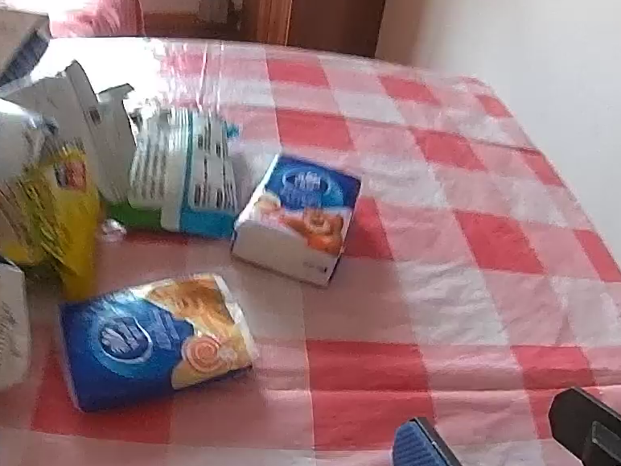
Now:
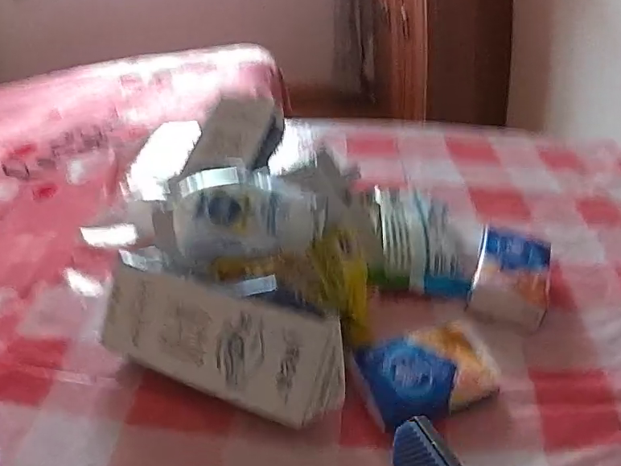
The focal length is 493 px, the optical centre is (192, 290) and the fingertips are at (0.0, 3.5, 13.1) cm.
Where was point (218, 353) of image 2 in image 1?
out of view
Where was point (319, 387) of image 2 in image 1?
out of view
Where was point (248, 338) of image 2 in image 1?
out of view
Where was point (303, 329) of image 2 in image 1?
out of view
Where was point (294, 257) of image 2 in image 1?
out of view
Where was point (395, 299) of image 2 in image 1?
[144, 241]
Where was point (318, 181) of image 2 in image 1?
[62, 97]
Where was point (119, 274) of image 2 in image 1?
out of view
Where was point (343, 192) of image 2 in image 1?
[89, 111]
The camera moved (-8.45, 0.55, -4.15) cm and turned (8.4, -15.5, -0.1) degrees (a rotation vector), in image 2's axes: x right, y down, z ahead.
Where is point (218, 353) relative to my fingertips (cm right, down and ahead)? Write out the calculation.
Match in image 1: out of view, so can't triangulate
Estimated depth ~ 24.1 cm
Right of the camera = (x - centre x) * depth / focal length = (218 - 192) * 24.1 / 493 = 1.3 cm
Down from the camera = (y - centre y) * depth / focal length = (353 - 290) * 24.1 / 493 = 3.1 cm
From the fingertips = (right, down, depth) - fingertips = (1.3, 3.1, 24.1) - (0.0, 3.5, 13.1) = (1.3, -0.4, 11.0) cm
Between the fingers? no
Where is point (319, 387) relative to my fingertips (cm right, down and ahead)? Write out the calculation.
Match in image 1: out of view, so can't triangulate
Estimated depth ~ 21.2 cm
Right of the camera ~ 5.7 cm
Down from the camera ~ 4.3 cm
From the fingertips = (right, down, depth) - fingertips = (5.7, 4.3, 21.2) - (0.0, 3.5, 13.1) = (5.7, 0.8, 8.1) cm
Between the fingers? no
